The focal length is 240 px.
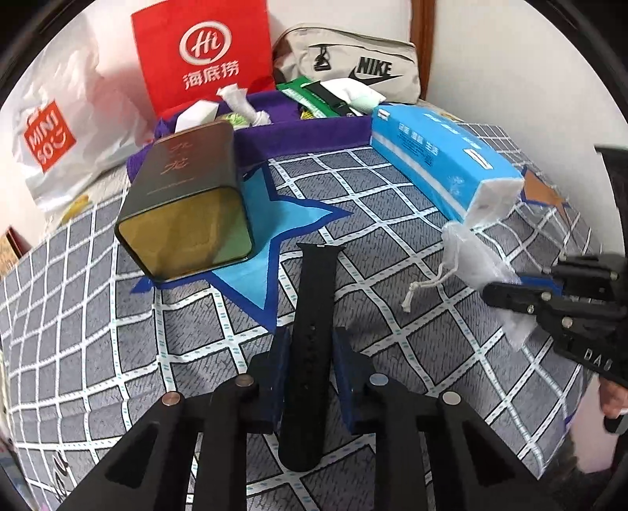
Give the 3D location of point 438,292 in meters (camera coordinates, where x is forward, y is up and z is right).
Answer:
(0.139, -0.012, 0.082)

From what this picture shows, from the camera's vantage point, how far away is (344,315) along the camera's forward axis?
0.432 feet

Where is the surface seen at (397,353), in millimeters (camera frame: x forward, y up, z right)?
(118, -43, 47)

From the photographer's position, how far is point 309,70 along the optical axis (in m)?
0.33

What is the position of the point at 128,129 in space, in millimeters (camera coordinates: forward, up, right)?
(253, 232, -292)

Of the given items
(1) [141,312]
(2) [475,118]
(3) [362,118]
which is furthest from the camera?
(2) [475,118]

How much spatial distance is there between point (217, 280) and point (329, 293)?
0.07 m

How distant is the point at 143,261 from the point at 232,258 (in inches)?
2.45

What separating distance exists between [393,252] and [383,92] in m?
0.44

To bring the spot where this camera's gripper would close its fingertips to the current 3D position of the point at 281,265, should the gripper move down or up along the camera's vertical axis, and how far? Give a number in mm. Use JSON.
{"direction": "up", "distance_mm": 40}

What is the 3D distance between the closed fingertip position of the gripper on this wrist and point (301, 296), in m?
0.02

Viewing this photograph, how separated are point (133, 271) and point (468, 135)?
1.063 feet

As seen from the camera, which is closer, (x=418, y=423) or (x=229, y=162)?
(x=418, y=423)

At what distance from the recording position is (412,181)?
0.21 meters

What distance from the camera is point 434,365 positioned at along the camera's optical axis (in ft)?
0.37

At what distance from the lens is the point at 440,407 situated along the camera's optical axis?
62mm

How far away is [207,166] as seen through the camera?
0.12 metres

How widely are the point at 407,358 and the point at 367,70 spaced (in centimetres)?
50.3

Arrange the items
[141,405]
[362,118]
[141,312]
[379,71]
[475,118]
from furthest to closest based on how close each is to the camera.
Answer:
[475,118] → [379,71] → [362,118] → [141,312] → [141,405]

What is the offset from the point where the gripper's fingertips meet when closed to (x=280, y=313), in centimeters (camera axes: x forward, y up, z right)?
(0.3, 1.2, -1.6)

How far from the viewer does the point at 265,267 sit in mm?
154

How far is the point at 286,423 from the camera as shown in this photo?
0.10m

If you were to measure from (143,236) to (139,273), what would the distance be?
54mm

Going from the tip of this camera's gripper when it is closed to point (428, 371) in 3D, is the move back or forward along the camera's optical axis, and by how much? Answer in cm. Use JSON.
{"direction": "back", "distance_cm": 1.8}

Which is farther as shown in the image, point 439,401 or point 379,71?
point 379,71

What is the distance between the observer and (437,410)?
0.06 m

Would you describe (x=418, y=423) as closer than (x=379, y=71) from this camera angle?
Yes
